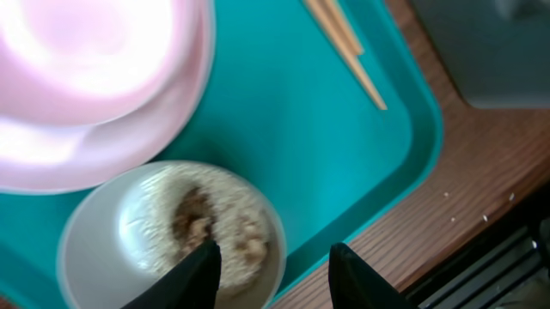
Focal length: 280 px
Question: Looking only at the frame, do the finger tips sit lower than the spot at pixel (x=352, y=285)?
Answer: no

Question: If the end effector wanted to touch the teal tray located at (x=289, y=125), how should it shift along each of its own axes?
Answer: 1.0 centimeters right, 0.3 centimeters up, 11.8 centimeters forward

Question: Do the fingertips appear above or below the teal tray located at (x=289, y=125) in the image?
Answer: below

